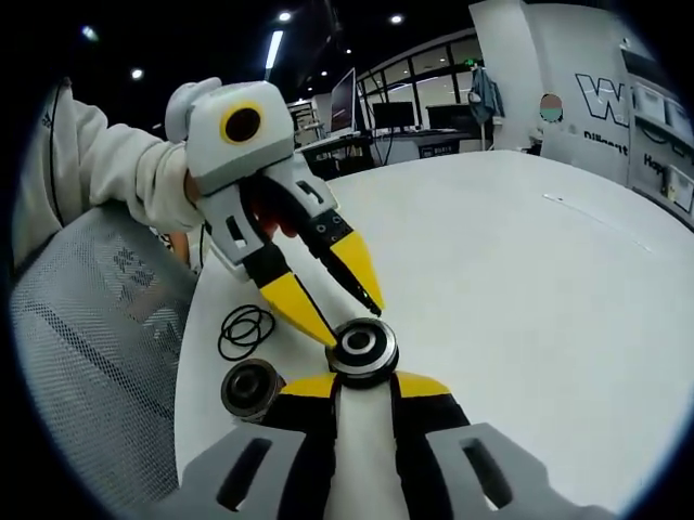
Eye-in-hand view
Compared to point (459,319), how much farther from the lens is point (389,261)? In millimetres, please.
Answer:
Approximately 75 millimeters.
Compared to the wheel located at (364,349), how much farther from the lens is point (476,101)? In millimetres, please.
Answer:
Approximately 1473 millimeters.
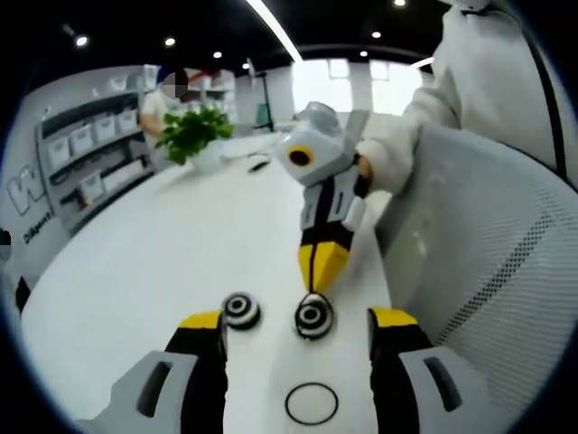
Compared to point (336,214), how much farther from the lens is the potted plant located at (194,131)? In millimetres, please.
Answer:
Approximately 442 millimeters.
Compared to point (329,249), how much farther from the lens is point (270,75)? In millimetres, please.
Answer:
Approximately 3856 millimeters.
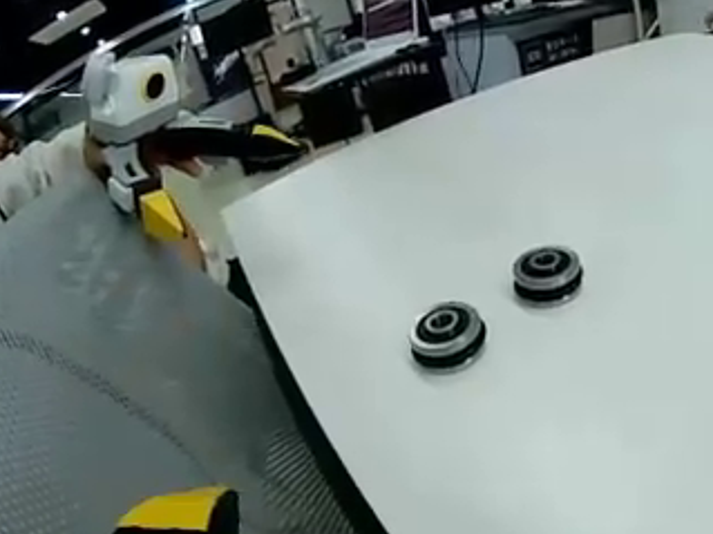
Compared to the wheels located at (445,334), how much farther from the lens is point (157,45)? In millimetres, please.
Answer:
Approximately 4553 millimeters.
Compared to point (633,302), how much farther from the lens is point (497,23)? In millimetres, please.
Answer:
Approximately 1886 millimeters.
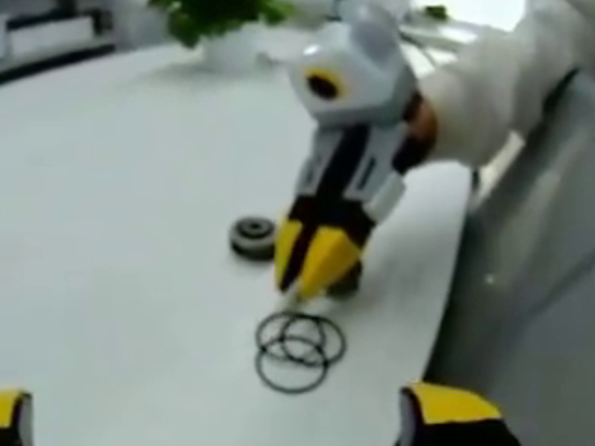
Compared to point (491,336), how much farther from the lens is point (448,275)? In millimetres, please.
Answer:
Approximately 76 millimeters.
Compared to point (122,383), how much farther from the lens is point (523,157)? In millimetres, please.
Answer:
Approximately 153 millimeters.
